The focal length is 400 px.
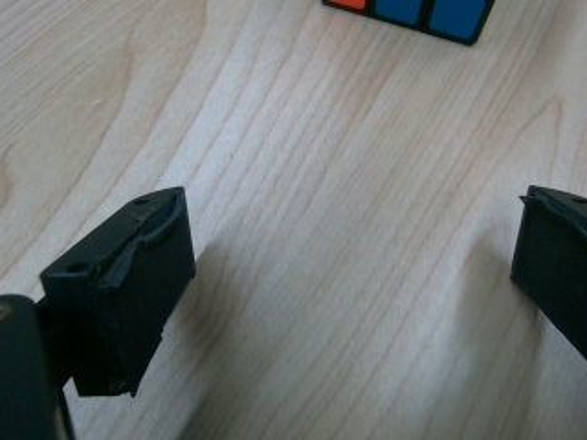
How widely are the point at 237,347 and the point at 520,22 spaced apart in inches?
5.46

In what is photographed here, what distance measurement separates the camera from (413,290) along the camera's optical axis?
9.5cm

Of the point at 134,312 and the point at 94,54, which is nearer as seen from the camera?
the point at 134,312

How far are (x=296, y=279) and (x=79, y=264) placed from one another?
0.049 metres

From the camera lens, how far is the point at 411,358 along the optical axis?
8.8cm

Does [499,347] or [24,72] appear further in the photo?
[24,72]

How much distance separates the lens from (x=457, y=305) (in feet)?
0.303

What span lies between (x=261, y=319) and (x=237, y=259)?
17mm

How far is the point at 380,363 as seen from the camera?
8.8 centimetres

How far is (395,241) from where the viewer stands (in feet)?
0.329

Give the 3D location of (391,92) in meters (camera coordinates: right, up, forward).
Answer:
(0.030, 0.039, 0.121)

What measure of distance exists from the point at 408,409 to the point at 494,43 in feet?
0.384

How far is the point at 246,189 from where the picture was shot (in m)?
0.109

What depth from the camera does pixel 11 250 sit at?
10.6cm

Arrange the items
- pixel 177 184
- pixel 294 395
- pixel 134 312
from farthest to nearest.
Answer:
pixel 177 184, pixel 294 395, pixel 134 312

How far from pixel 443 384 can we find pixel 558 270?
3.5cm

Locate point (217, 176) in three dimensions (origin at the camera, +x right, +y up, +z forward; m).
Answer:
(-0.021, 0.012, 0.112)

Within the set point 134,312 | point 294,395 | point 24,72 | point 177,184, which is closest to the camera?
point 134,312

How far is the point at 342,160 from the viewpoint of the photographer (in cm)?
11.1

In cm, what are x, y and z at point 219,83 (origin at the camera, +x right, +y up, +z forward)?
(-2.3, 4.3, 12.6)

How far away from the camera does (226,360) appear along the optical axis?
0.091 metres

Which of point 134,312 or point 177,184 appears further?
point 177,184

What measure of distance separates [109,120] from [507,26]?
5.25 inches
